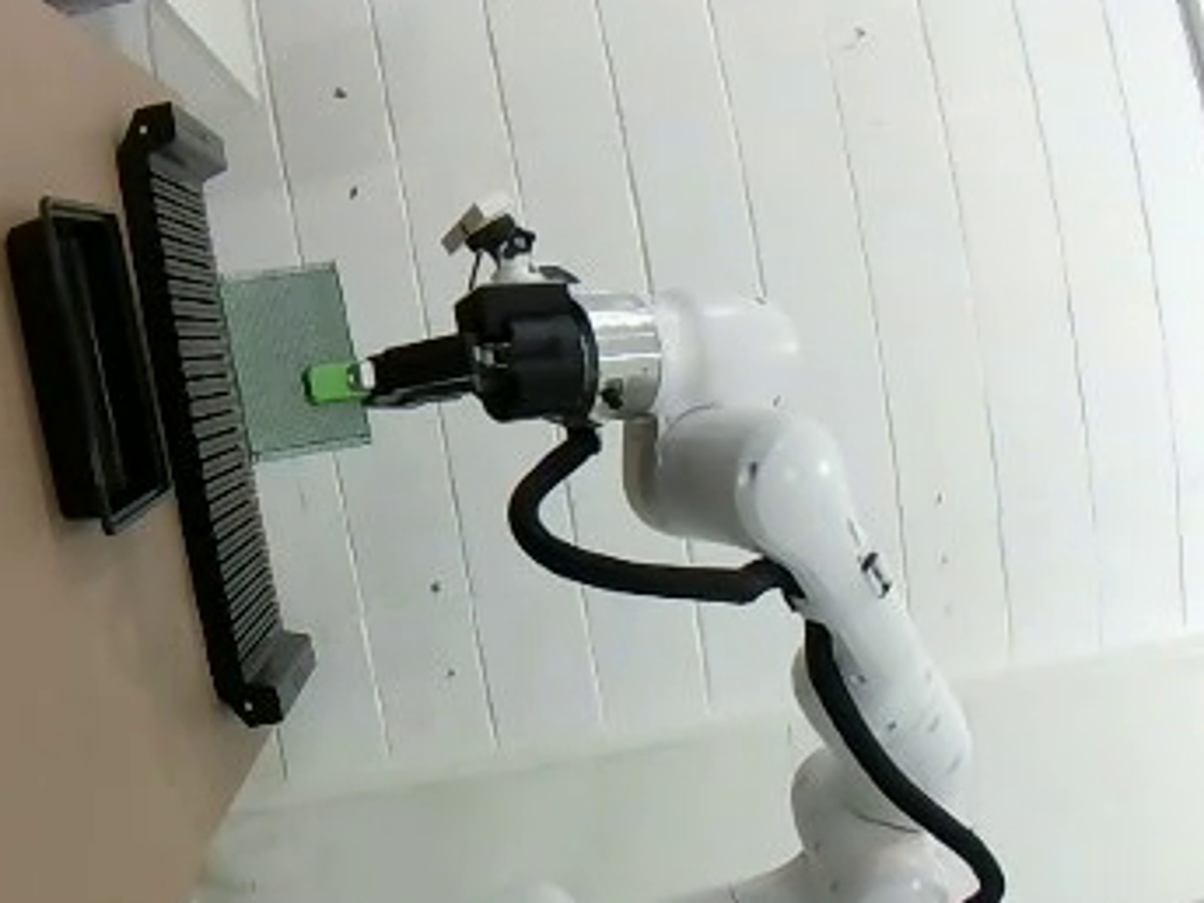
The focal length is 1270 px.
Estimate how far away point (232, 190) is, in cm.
208.6
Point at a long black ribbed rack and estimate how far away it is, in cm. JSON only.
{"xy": [169, 155], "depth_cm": 90.4}
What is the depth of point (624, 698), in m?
2.17
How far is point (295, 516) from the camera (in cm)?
216.3
